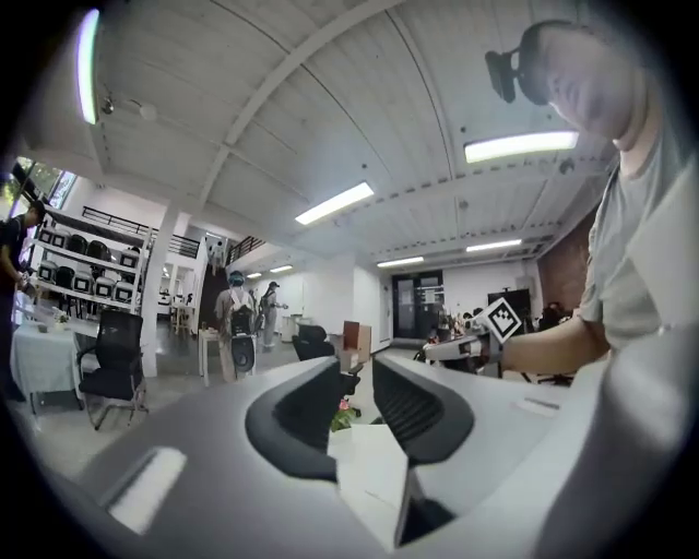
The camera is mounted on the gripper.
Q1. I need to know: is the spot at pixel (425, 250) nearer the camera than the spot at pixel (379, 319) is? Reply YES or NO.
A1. YES

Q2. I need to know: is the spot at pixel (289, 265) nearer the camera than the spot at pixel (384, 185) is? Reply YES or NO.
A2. NO

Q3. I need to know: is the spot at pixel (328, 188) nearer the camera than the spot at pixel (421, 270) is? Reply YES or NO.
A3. YES

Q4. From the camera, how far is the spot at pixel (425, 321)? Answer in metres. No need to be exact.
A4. 5.1 m

